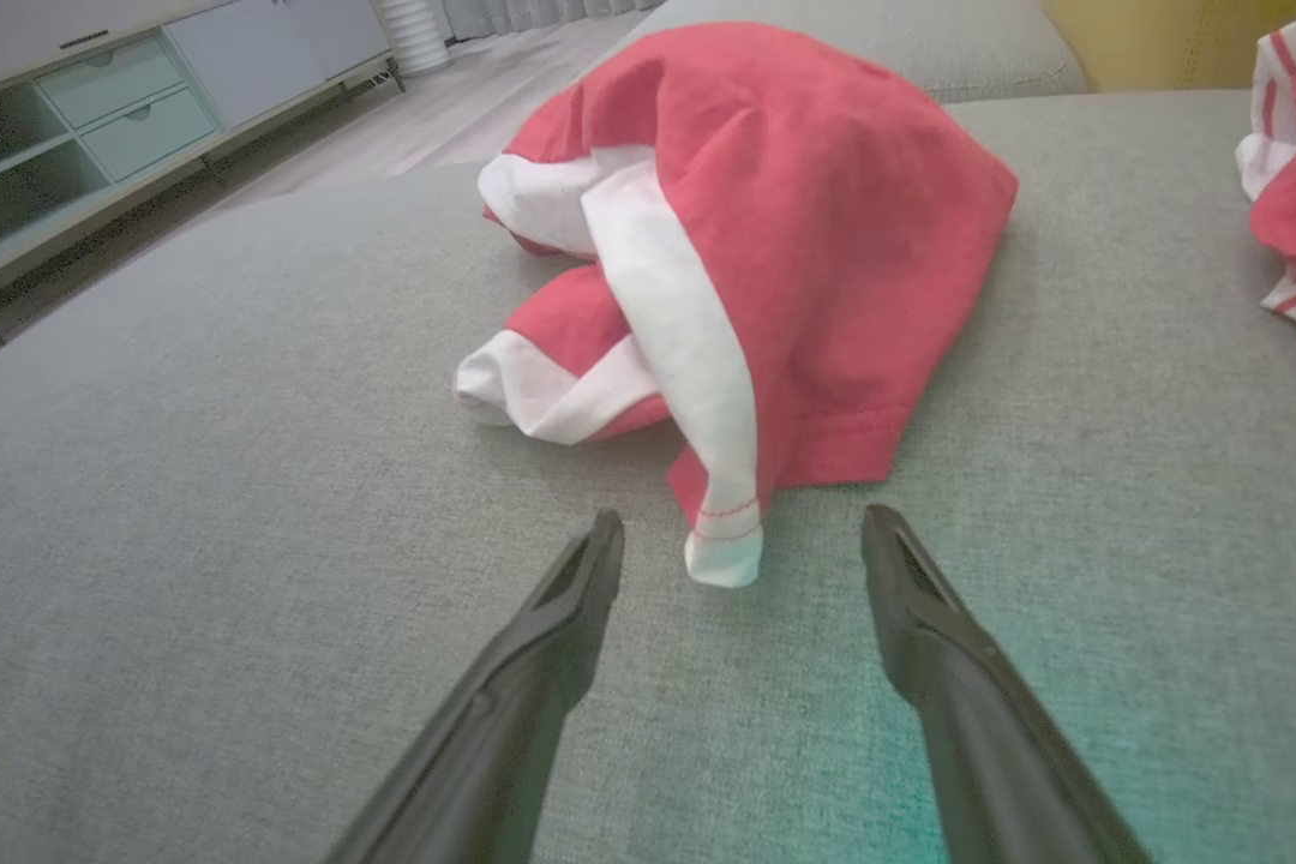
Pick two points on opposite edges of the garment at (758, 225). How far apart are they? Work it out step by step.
Actual size ≈ 12.6 cm
Edge pixels: (597, 437), (879, 68)
Apparent size = √((879 - 597)² + (437 - 68)²) = 464 px
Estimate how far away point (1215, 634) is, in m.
0.118
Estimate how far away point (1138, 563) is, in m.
0.128
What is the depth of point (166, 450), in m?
0.223
